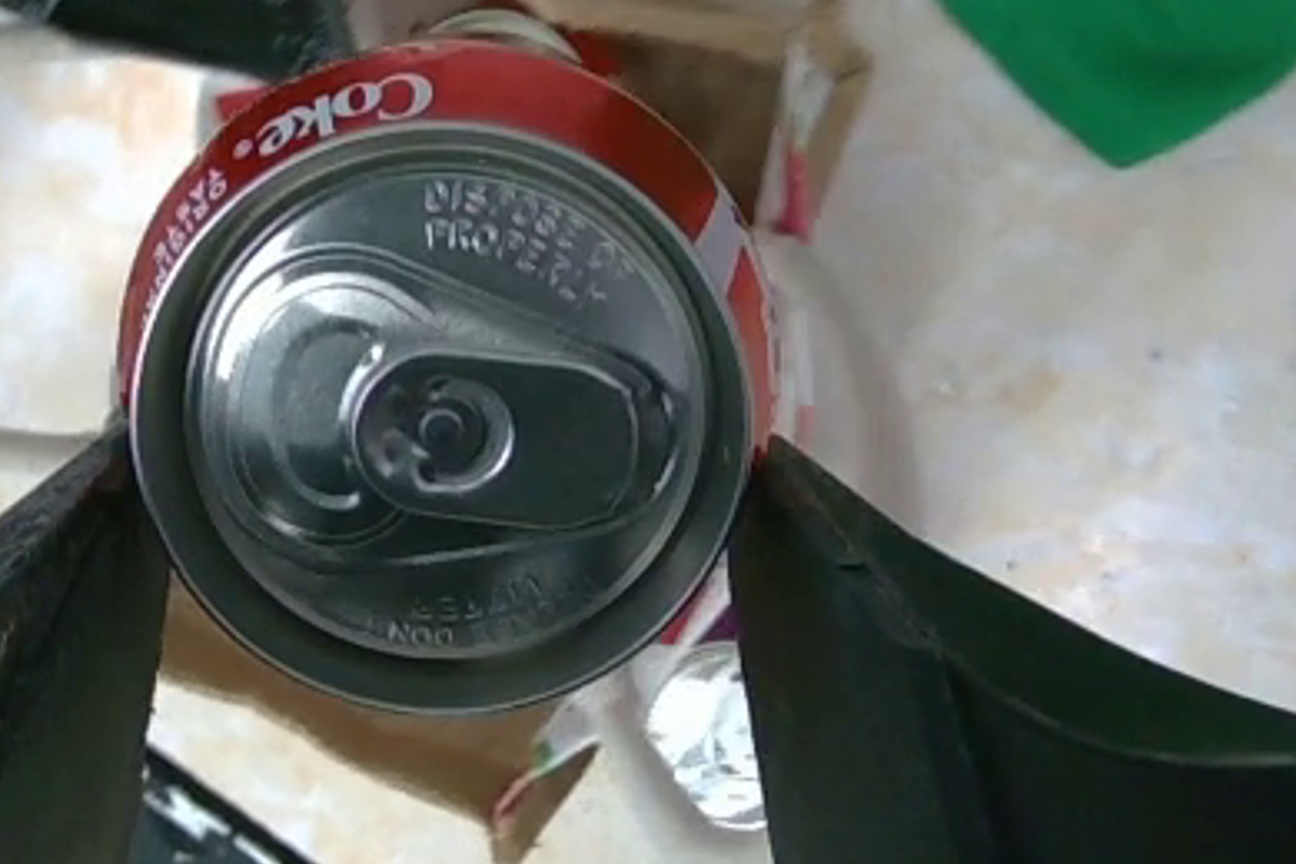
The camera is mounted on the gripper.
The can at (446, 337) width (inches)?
2.4 in
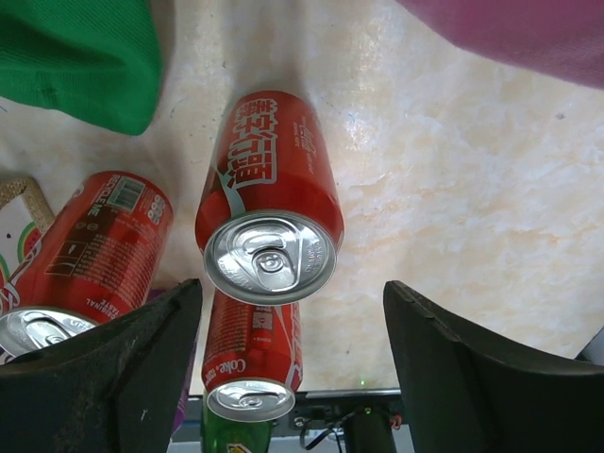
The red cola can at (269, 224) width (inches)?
2.3 in
